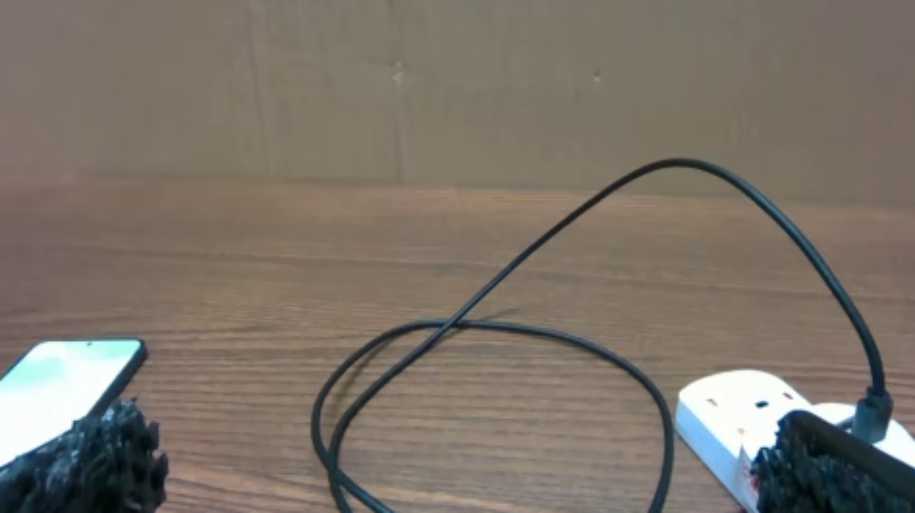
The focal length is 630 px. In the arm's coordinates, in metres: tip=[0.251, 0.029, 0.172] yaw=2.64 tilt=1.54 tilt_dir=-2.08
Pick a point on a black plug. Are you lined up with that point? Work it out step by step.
Black plug: at (875, 417)
Going straight down, the gripper lands: below the image
Gap right in the image ≈ 0.156 m
Gap up in the image ≈ 0.114 m
Image right, in the arm's axes = (cos(yaw), sin(yaw)) = (cos(2.64), sin(2.64)) = (-0.877, 0.481)
Image up, in the arm's axes = (-sin(yaw), cos(yaw)) = (-0.481, -0.877)
Move = gap right × image right + gap up × image up = 0.156 × (-0.877, 0.481) + 0.114 × (-0.481, -0.877) = (-0.192, -0.025) m
Goal = tip + move = (0.251, 0.029) + (-0.192, -0.025) = (0.059, 0.004) m
Distance to move = √((-0.192)² + (-0.025)²) = 0.194 m
Lined up (within 0.02 m)? 0.194 ≥ 0.02, so no
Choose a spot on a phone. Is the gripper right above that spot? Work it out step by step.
Phone: at (24, 407)
Going straight down, the gripper lands: below the image
Gap right in the image ≈ -0.259 m
Gap up in the image ≈ 0.196 m
Image right, in the arm's axes = (cos(yaw), sin(yaw)) = (cos(2.64), sin(2.64)) = (-0.877, 0.481)
Image up, in the arm's axes = (-sin(yaw), cos(yaw)) = (-0.481, -0.877)
Move = gap right × image right + gap up × image up = -0.259 × (-0.877, 0.481) + 0.196 × (-0.481, -0.877) = (0.133, -0.296) m
Goal = tip + move = (0.251, 0.029) + (0.133, -0.296) = (0.384, -0.267) m
Distance to move = √(0.133² + (-0.296)²) = 0.325 m
Lined up (within 0.02 m)? 0.325 ≥ 0.02, so no
